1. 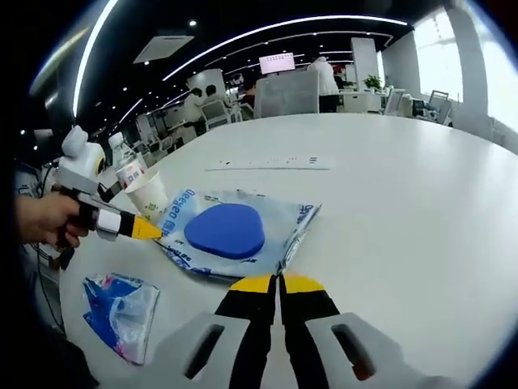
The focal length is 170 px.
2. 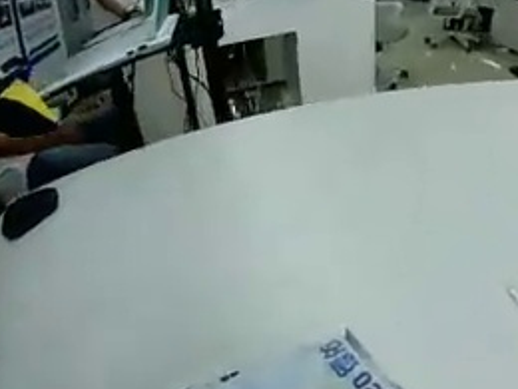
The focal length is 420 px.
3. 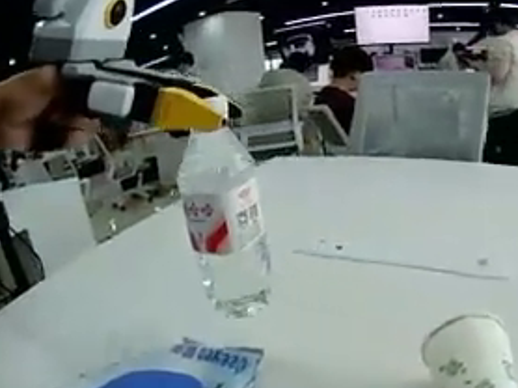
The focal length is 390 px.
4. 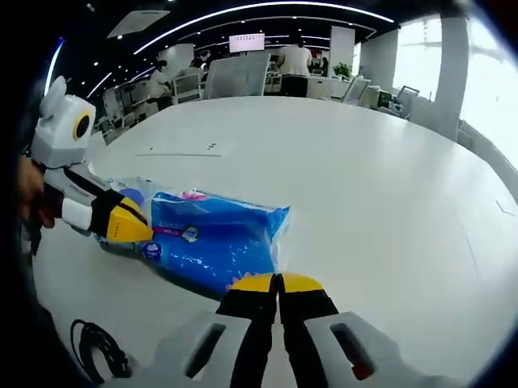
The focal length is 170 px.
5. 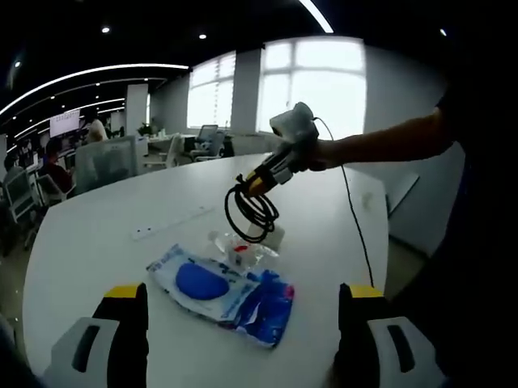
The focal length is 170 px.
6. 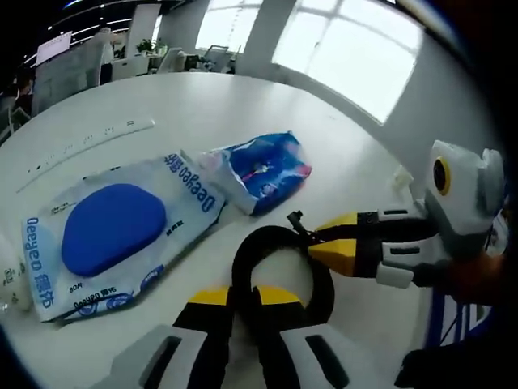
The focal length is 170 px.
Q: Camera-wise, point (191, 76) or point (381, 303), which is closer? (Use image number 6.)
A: Point (381, 303)
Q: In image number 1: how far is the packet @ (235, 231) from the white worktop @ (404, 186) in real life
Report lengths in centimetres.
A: 25.8 centimetres
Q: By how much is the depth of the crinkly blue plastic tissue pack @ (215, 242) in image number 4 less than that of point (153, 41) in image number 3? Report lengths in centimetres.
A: 562.7 centimetres
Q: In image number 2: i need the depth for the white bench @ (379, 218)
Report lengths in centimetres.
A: 38.4 centimetres
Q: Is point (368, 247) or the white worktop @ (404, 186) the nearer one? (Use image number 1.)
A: Point (368, 247)
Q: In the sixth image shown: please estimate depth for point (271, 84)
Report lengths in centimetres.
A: 58.3 centimetres
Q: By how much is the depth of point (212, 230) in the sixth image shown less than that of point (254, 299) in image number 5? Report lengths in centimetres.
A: 11.1 centimetres
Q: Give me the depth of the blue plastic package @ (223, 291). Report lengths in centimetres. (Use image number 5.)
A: 28.5 centimetres
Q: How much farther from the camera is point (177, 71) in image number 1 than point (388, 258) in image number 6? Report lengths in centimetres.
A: 330.0 centimetres
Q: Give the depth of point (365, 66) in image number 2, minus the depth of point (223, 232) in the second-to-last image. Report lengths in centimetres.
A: 161.5 centimetres
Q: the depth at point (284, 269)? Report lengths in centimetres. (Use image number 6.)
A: 14.6 centimetres
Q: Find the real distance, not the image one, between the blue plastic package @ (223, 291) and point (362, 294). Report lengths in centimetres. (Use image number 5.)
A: 26.3 centimetres
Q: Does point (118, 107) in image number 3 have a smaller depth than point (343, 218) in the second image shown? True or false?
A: True
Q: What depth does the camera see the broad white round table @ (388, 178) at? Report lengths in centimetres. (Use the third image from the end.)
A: 26.0 centimetres
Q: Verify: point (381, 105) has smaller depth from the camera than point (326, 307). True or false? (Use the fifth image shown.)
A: False
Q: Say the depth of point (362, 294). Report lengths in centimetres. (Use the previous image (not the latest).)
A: 7.6 centimetres
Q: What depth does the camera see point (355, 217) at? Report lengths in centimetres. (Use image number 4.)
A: 19.7 centimetres
